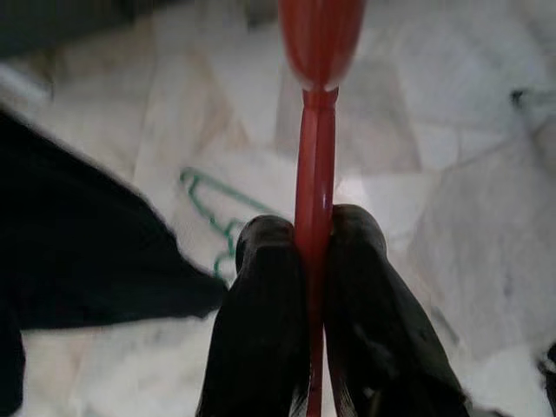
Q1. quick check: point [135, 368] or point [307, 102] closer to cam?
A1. point [307, 102]

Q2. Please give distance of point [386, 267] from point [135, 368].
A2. 77.5cm

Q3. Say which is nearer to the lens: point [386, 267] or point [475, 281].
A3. point [386, 267]

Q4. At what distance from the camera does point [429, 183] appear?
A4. 65.9cm

